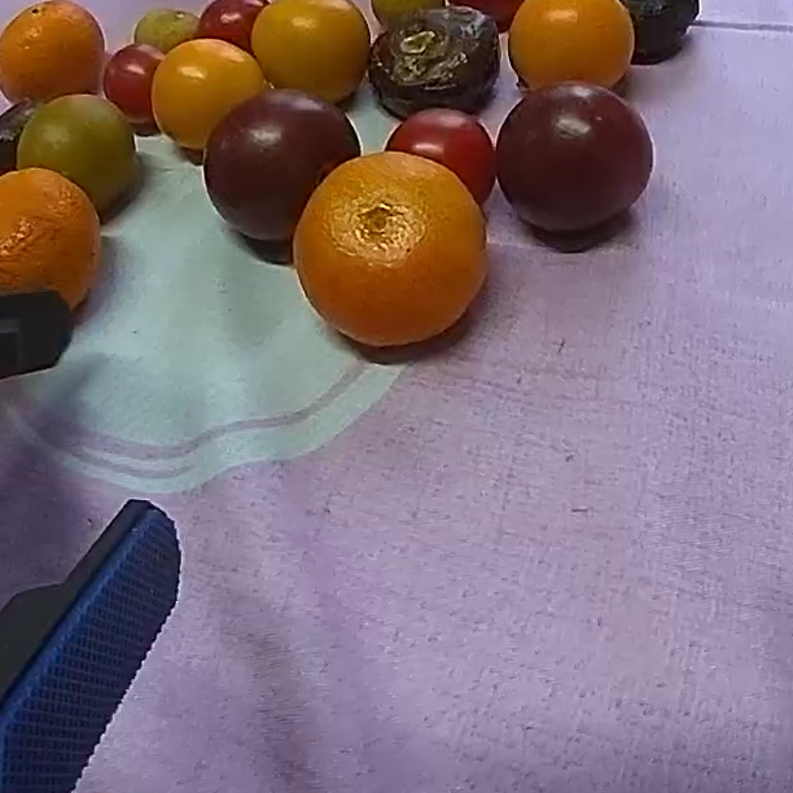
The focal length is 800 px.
Where, left or right, would the smooth dark red fruit seen at (572, 144) be in a left-right mirrored copy of the picture? Return JSON.
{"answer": "left"}
Pulling a string tight with the smooth dark red fruit seen at (572, 144) as the anchor and the dark tomato seen at (448, 139) as the far end, which way does it stretch in the image, right or left? Return JSON.
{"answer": "left"}
